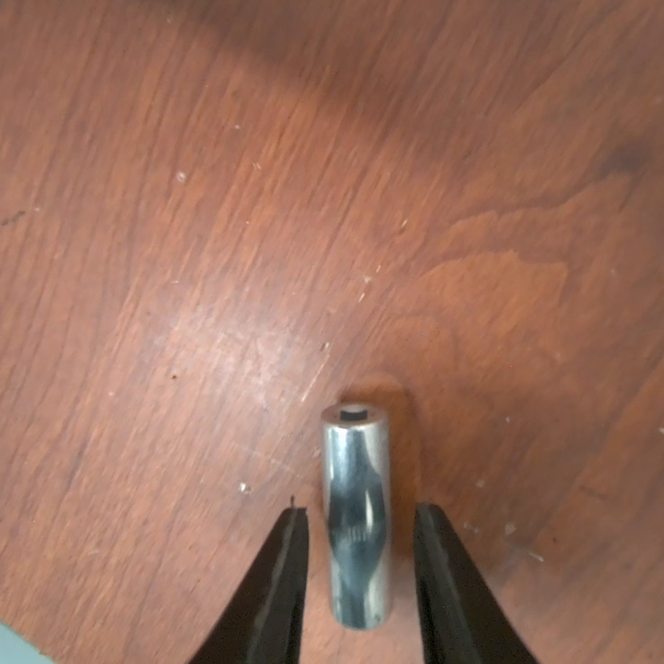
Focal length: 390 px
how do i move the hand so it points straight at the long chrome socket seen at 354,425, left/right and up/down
Left by 0.3 cm, up by 2.4 cm

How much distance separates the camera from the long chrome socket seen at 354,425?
9.2 cm

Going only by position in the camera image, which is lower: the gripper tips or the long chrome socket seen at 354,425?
The gripper tips

